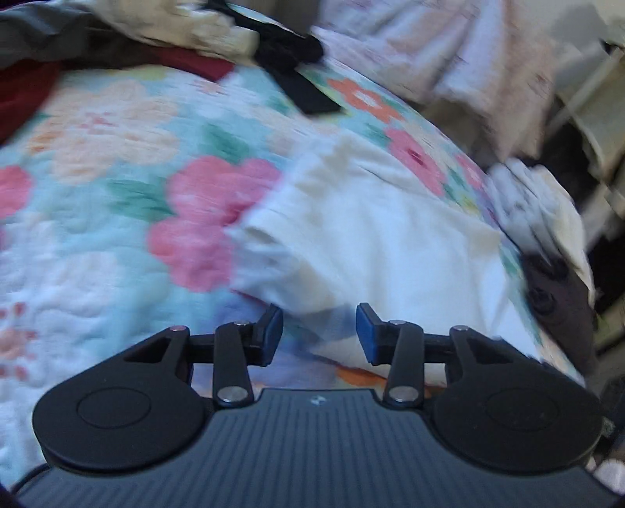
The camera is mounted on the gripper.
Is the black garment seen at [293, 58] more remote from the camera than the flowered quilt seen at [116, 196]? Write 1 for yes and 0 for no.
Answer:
1
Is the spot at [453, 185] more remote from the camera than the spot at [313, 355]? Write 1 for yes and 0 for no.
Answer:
1
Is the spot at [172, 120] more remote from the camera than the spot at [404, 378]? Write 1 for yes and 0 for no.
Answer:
1
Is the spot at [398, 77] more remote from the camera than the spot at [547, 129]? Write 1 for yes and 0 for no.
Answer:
0
